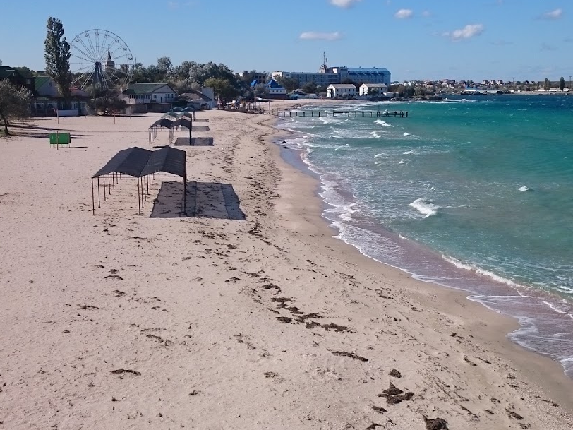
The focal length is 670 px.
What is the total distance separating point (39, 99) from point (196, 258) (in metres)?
70.8

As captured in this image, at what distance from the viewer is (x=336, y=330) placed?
12.9 meters

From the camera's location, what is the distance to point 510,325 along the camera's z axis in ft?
46.5

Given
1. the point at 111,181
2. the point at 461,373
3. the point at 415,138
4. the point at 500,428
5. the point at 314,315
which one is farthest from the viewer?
the point at 415,138

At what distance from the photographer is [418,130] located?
252 feet

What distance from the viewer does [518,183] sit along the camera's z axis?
112ft

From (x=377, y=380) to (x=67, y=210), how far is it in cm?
1575

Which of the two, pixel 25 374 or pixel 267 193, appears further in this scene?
pixel 267 193

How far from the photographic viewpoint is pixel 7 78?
78089mm

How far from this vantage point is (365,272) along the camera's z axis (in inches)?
705

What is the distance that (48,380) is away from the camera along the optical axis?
10.5m

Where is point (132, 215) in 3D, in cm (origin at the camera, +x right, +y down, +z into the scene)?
(-507, 3, 2329)

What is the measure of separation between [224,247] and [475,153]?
34.8 meters

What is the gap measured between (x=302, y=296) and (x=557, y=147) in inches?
1742

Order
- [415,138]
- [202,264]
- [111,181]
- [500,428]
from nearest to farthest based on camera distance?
[500,428] < [202,264] < [111,181] < [415,138]

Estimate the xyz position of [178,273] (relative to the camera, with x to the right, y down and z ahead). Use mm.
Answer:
(-2522, 1397, 16387)

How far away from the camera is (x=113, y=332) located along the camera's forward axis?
12.5 meters

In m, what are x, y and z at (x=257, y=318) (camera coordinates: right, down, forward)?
(-0.55, 2.06, 13.42)

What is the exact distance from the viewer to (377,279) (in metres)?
17.3

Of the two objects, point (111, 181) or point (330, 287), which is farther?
point (111, 181)

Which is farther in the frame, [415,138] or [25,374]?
[415,138]

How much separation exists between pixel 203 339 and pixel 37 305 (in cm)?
365

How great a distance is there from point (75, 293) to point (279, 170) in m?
26.5
